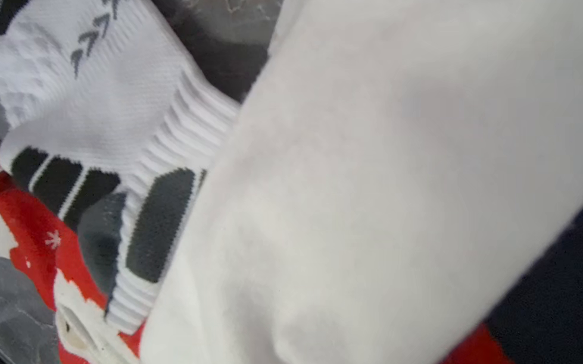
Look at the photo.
### I want to know how far pixel 104,215 is from the camera.
Roughly 14.3 cm.

### In this image, is pixel 78,82 over 8.7 cm away from the camera?
yep

### Quick check: how far is pixel 142,194 from pixel 104,215?
Estimated: 1.6 cm.

